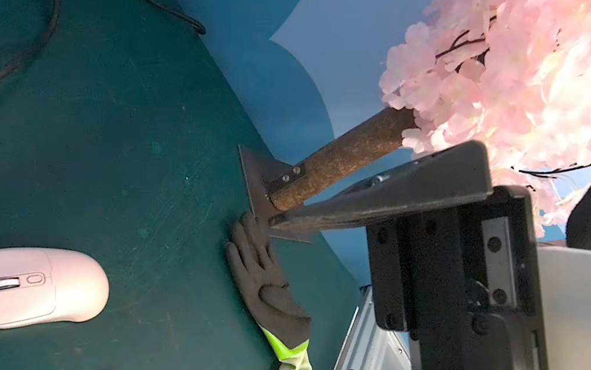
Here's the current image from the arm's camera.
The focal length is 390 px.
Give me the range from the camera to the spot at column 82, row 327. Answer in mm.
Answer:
Approx. 315 millimeters.
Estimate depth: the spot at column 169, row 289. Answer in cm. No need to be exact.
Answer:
Approx. 40 centimeters.
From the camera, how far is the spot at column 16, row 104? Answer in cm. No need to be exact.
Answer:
Approx. 36 centimeters.
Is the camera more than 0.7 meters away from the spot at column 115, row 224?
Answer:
No.
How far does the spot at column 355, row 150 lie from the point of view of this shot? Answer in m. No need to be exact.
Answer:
Approx. 0.55 meters.
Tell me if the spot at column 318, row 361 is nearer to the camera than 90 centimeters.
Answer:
Yes.
